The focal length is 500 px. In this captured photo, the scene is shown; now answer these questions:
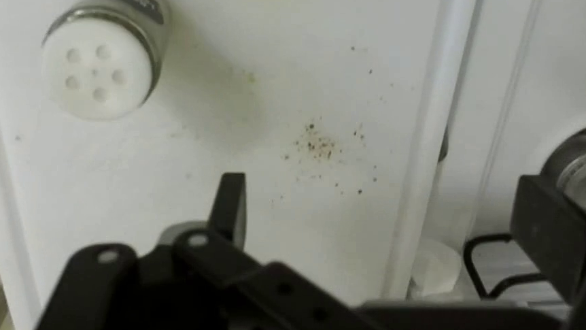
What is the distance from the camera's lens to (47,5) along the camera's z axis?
24.6cm

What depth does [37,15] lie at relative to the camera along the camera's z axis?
9.75 inches

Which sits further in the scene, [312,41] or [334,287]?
[334,287]

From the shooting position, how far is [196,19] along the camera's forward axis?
26.0 cm

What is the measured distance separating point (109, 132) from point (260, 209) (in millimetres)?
107

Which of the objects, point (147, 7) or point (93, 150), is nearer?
point (147, 7)

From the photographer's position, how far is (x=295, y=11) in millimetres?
266

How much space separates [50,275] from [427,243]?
0.284 m

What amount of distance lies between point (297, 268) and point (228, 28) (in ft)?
0.592

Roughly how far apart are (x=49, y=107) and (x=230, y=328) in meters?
0.223

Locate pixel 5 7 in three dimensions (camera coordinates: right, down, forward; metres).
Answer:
(-0.144, -0.079, 0.244)

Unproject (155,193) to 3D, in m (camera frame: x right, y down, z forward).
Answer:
(-0.086, 0.018, 0.311)

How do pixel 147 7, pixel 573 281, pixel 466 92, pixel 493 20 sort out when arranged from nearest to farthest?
pixel 573 281 → pixel 147 7 → pixel 493 20 → pixel 466 92

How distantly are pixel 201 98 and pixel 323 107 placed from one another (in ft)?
0.238

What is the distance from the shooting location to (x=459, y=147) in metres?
0.381

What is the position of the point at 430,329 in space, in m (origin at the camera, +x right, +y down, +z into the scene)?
(0.025, 0.029, 0.092)

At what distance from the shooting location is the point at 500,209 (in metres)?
0.451

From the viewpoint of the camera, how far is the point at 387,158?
327 mm

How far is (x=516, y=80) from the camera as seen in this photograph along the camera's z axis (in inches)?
15.13

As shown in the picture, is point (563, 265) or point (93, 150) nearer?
point (563, 265)

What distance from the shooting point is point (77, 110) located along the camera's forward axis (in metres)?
0.183

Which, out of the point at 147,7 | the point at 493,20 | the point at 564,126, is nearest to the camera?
the point at 147,7

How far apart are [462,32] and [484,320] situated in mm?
234
